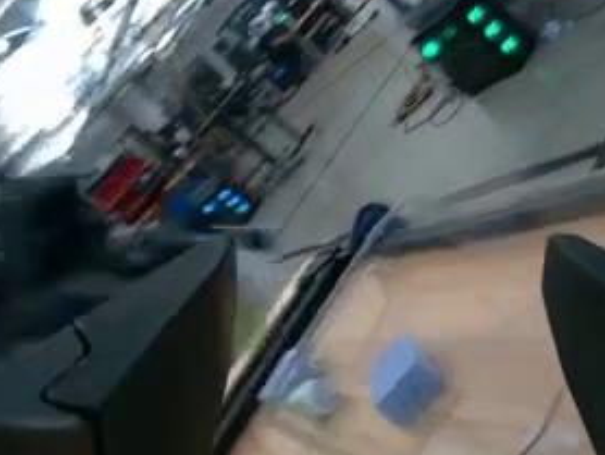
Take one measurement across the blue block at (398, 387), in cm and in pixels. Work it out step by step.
Physical size ≈ 5.2 cm
Endpoints: (379, 409), (427, 356)
Size in the image = √((427 - 379)² + (409 - 356)²) = 72 px
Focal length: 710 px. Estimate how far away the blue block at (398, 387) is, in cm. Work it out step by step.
Distance from the camera = focal length · physical size / size in the image = 710 · 5.2 / 72 = 51.3 cm
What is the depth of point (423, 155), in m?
4.017
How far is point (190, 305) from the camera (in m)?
0.081
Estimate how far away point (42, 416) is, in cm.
5.6
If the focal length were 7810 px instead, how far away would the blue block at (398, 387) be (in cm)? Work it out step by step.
Distance from the camera = focal length · physical size / size in the image = 7810 · 5.2 / 72 = 564.1 cm
